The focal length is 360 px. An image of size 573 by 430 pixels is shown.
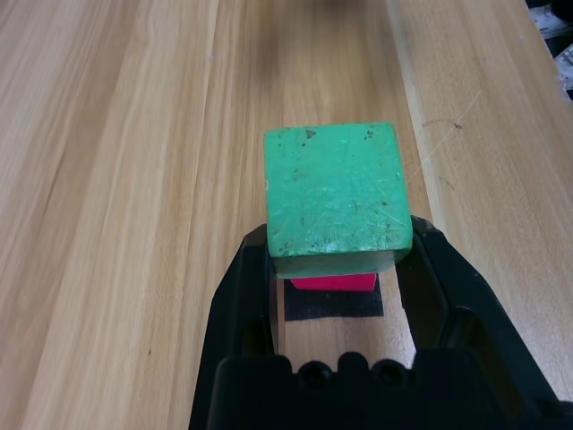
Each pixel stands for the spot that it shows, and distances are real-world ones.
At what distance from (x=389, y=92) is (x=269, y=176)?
0.533ft

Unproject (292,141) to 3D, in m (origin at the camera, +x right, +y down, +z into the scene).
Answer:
(0.001, -0.022, 0.103)

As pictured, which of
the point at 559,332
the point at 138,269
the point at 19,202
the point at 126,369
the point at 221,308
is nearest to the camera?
the point at 221,308

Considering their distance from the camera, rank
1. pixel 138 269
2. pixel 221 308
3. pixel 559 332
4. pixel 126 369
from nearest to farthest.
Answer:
1. pixel 221 308
2. pixel 559 332
3. pixel 126 369
4. pixel 138 269

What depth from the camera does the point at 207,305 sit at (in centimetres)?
18.9

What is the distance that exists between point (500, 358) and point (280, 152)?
0.237ft

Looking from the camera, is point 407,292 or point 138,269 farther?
point 138,269

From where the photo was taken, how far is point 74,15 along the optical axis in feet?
1.073

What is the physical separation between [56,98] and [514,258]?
33.8 centimetres

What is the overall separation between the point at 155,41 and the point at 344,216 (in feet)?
0.899

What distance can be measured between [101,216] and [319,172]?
0.593ft

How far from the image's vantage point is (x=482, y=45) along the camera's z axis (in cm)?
23.3

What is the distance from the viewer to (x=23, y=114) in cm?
28.1

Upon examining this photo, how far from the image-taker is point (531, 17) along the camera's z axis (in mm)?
235

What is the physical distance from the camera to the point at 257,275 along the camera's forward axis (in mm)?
92

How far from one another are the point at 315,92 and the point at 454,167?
102 mm

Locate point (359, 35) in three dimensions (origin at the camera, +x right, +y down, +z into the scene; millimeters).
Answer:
(51, -131, 256)

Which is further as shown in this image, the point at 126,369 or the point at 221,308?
the point at 126,369

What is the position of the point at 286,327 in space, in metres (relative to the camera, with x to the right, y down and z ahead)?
(-0.001, 0.056, 0.178)

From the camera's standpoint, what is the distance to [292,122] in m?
0.233

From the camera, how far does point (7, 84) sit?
300 mm

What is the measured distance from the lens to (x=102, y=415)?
17.4 cm

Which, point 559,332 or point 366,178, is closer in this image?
point 366,178
